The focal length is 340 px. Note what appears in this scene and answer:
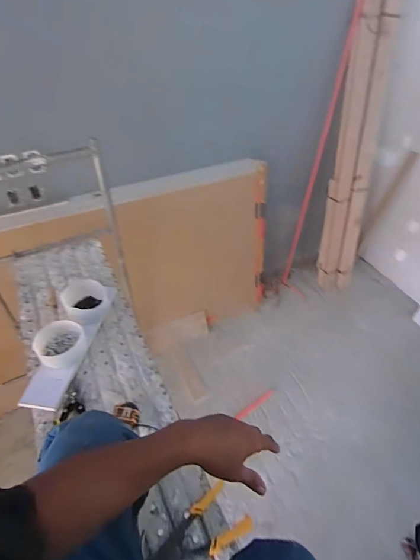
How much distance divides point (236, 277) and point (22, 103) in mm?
1871

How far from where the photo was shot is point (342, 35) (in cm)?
201.4

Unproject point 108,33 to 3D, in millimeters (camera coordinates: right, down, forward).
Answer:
(-633, -1545, 2023)

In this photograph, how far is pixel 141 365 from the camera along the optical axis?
1157 mm

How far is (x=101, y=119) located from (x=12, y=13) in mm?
821

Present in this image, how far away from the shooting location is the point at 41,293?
1.429 m

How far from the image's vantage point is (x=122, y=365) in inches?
45.66

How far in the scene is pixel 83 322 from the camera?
4.032ft

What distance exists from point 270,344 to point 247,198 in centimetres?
109.3

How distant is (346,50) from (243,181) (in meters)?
1.030

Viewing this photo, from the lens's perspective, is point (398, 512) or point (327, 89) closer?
point (398, 512)

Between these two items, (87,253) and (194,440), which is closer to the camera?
(194,440)

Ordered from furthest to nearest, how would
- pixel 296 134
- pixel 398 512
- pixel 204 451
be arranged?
pixel 296 134
pixel 398 512
pixel 204 451

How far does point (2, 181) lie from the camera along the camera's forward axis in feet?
5.609

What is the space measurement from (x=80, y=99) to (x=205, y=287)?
63.46 inches

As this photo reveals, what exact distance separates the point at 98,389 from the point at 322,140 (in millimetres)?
2244

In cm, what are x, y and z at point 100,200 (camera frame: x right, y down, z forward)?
(-52.2, -38.4, 159.4)

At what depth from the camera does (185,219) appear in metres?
2.557

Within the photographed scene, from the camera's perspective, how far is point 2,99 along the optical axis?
6.528 ft

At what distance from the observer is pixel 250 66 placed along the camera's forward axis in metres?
2.305

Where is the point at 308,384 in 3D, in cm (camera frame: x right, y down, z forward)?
(67.8, 70.7, 235.6)

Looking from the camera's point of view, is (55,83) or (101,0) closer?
(101,0)

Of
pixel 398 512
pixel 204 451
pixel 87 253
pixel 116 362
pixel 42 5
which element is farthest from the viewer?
pixel 398 512
